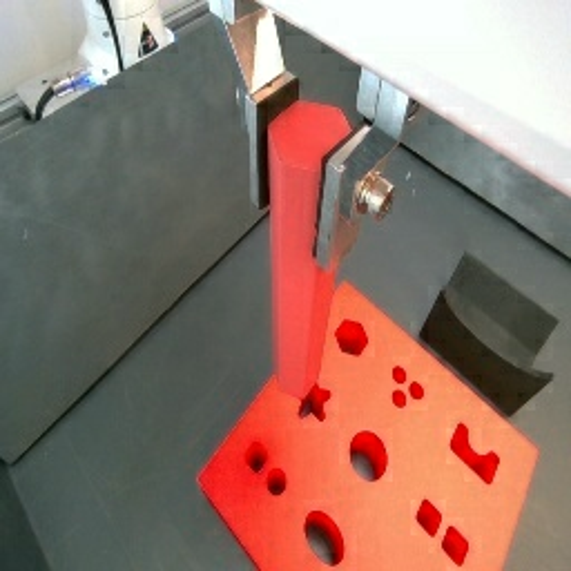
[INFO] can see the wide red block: Yes.
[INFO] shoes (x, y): No shoes visible.
